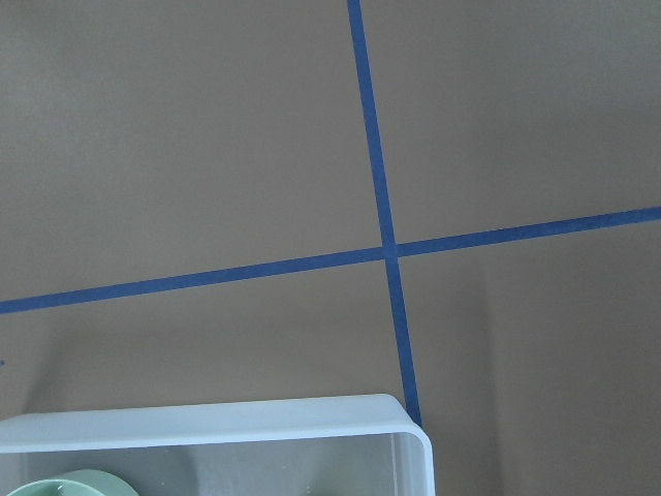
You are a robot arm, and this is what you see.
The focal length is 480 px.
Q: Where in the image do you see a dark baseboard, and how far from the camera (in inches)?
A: I can't spot any dark baseboard.
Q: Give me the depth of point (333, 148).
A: 14.6 inches
